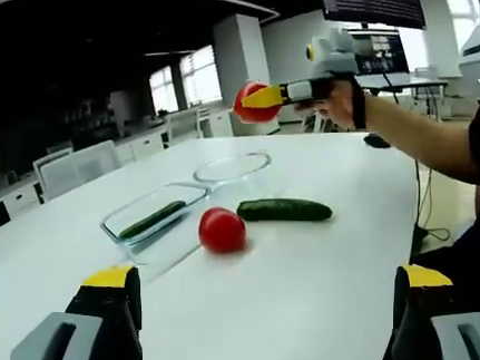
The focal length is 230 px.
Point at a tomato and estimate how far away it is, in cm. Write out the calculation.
Position in the image: (222, 229)
Edge pixels: (199, 230), (245, 230)
Size in the image = 245 − 199 = 46 px
Physical size ≈ 6.3 cm
Depth = focal length × physical size ÷ size in the image = 230 × 6.3 ÷ 46 = 31.5 cm
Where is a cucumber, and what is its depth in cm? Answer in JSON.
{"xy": [266, 208], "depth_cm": 36.8}
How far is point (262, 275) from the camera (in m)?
0.255
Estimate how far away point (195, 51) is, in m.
4.638
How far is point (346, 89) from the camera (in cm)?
34.2
